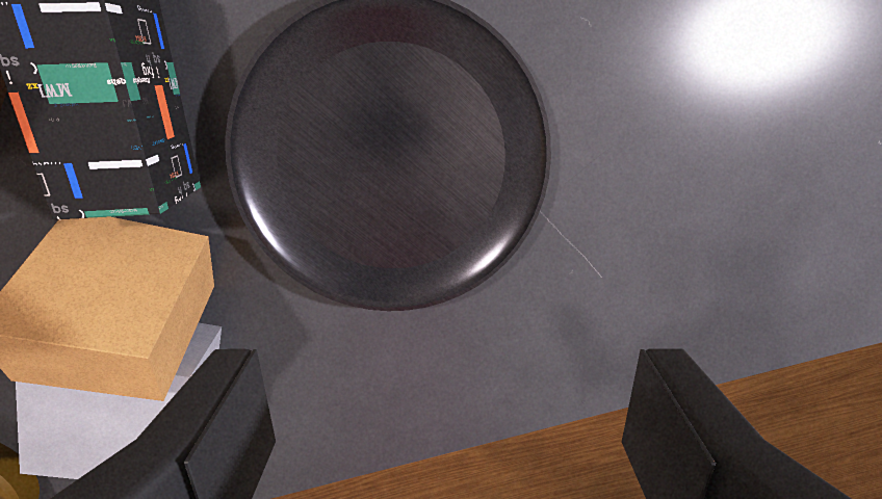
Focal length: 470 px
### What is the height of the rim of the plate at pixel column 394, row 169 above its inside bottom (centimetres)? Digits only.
1.2

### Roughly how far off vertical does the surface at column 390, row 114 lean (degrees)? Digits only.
90

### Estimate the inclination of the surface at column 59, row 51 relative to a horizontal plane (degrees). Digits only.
0

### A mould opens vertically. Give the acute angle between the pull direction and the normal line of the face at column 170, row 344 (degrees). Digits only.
90

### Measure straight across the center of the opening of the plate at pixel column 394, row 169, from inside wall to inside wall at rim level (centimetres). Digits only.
17.1

